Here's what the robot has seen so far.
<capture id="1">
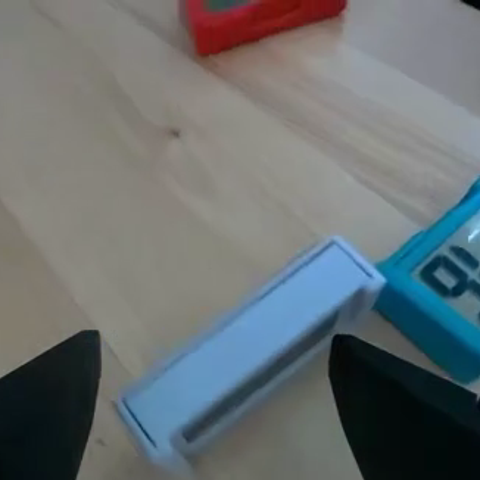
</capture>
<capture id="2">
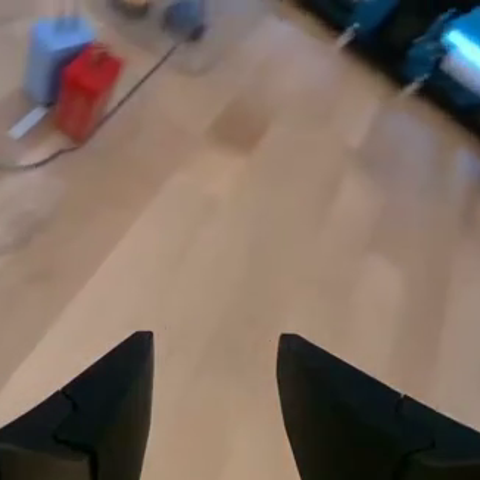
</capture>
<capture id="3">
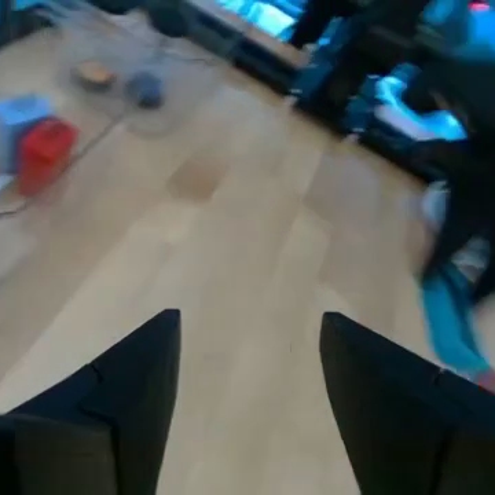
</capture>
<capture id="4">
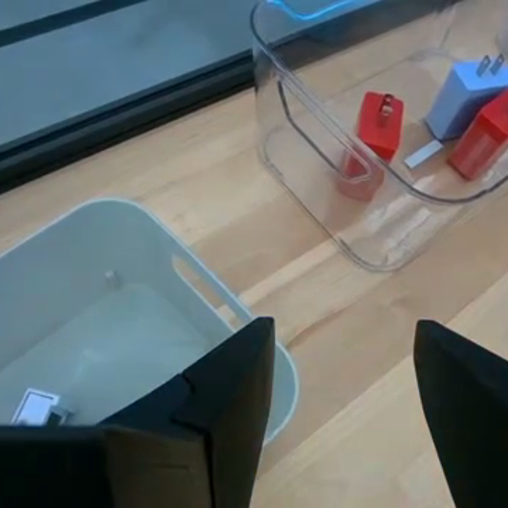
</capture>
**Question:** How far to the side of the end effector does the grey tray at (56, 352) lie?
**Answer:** It comes to 14.9 cm to the left.

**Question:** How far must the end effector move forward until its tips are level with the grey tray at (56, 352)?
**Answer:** Approx. 12.7 cm.

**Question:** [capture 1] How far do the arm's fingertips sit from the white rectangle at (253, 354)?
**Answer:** It's 1.3 cm.

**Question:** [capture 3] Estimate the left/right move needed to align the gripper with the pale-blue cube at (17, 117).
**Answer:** Just about 16.7 cm to the left.

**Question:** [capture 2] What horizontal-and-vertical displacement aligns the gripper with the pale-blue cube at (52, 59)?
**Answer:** 9.6 cm to the left and 8.1 cm up, then it's aligned.

